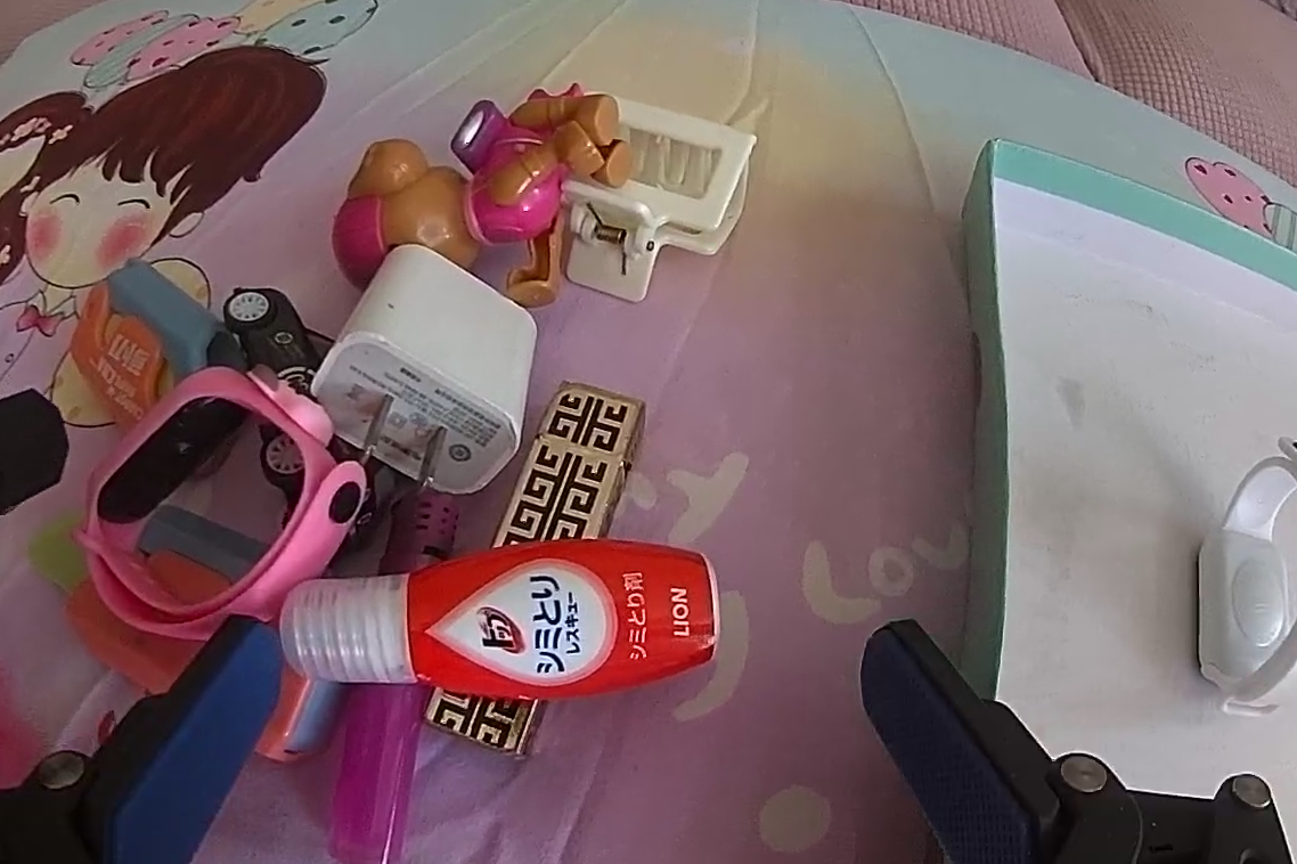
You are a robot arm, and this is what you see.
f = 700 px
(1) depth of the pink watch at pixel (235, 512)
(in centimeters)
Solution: 16.0 cm
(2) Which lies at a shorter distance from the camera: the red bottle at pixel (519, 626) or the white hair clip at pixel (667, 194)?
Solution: the red bottle
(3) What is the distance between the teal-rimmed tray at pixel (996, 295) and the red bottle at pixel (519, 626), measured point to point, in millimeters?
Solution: 123 mm
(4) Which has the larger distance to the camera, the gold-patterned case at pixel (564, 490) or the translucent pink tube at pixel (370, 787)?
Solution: the gold-patterned case
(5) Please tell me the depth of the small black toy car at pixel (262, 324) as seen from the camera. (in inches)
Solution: 6.0 in
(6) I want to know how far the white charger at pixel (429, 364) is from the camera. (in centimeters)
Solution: 13.0 cm
